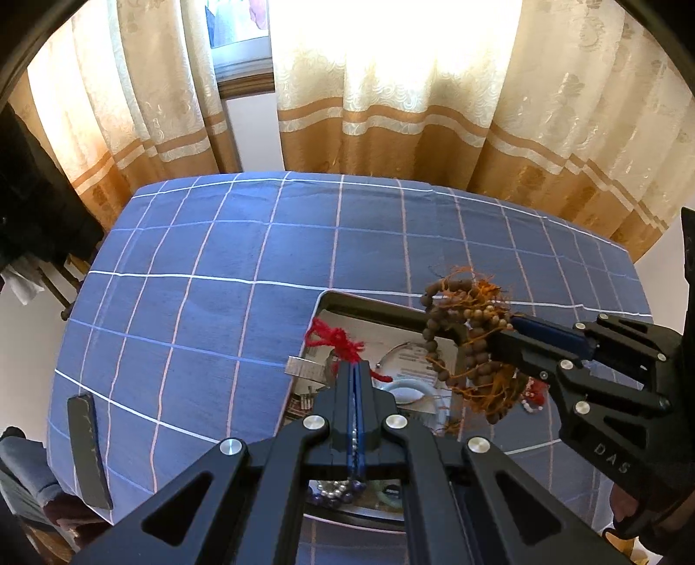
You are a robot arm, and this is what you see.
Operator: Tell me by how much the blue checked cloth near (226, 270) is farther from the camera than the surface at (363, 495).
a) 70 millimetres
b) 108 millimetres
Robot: b)
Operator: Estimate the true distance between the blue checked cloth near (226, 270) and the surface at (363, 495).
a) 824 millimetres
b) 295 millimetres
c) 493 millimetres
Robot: b)
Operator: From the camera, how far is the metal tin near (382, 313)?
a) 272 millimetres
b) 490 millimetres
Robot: a)
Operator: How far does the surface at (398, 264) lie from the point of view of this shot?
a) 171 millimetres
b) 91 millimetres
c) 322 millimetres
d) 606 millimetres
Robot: c)
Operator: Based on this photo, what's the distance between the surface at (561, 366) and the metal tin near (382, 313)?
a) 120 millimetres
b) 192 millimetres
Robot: b)
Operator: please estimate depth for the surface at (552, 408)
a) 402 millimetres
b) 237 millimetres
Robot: b)
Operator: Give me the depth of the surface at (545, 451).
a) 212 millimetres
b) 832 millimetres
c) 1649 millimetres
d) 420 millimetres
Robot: a)
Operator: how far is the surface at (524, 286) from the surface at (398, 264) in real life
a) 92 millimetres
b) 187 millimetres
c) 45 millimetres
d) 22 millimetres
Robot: b)
